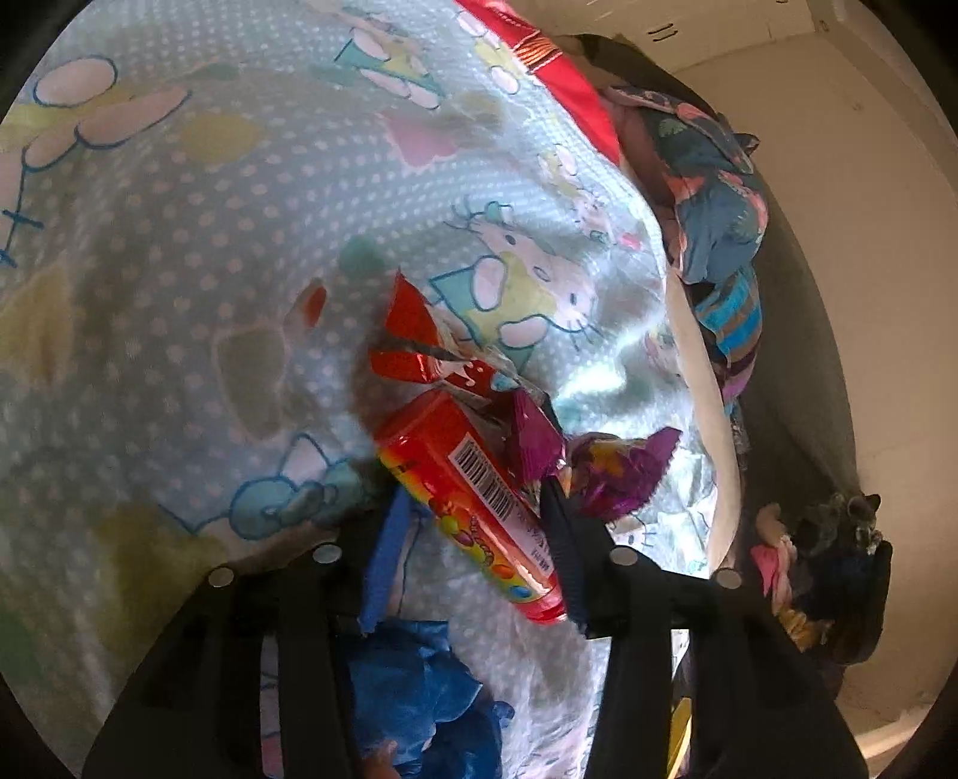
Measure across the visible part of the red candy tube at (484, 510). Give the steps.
Real size ≈ 2.3 cm
Endpoints: (452, 538), (512, 487)
Size in the image = √((512 − 452)² + (538 − 487)²) = 79 px
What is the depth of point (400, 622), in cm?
8.4
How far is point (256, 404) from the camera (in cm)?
7.6
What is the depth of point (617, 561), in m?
0.071
